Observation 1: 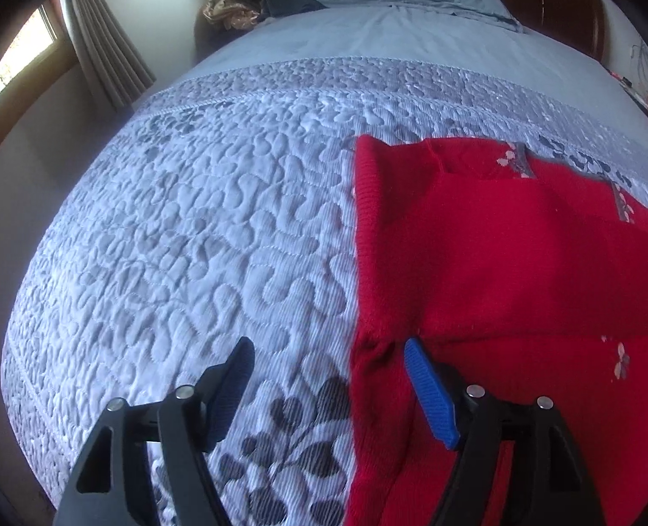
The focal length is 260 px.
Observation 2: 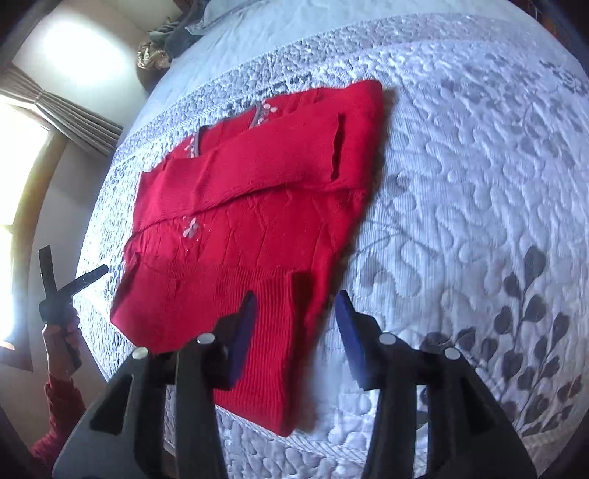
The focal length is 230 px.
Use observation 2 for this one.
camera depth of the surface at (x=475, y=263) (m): 0.127
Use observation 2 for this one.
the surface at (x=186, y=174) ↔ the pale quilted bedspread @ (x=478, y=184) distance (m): 0.388
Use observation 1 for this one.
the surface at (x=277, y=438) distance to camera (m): 0.113
